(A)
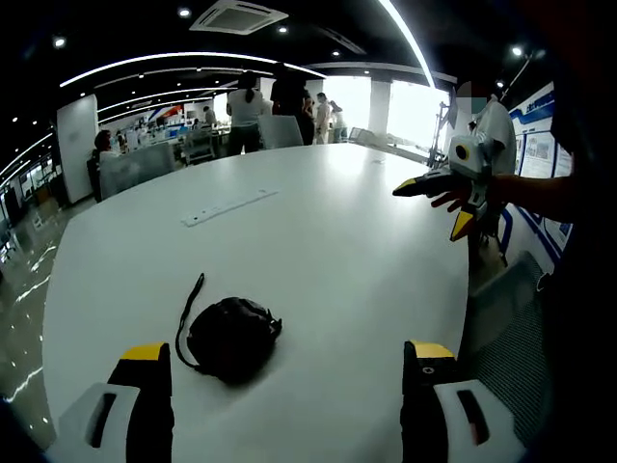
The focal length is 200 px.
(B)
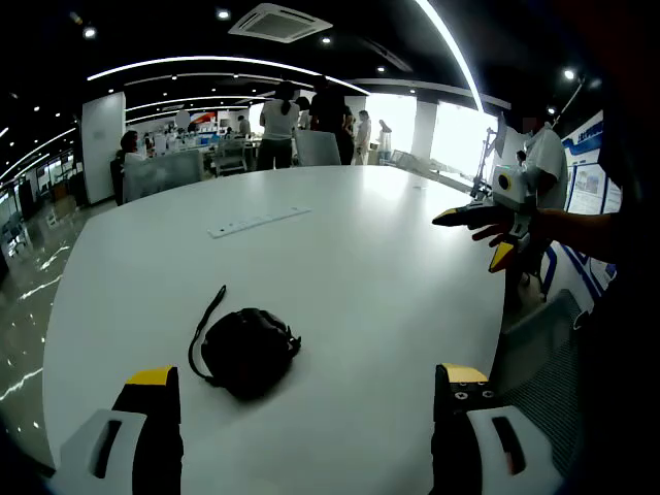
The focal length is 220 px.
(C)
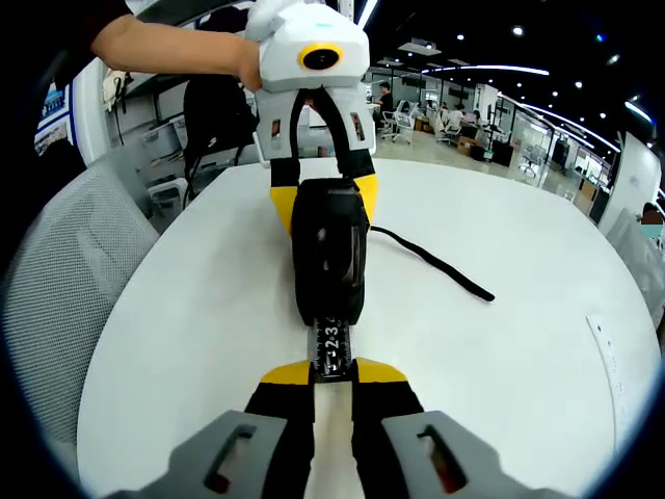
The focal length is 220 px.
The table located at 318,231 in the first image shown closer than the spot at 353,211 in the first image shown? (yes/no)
Yes
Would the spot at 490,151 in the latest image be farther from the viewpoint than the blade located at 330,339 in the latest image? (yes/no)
Yes
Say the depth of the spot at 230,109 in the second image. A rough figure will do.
5.26 m
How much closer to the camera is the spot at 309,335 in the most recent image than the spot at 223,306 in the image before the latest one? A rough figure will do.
0.15 m
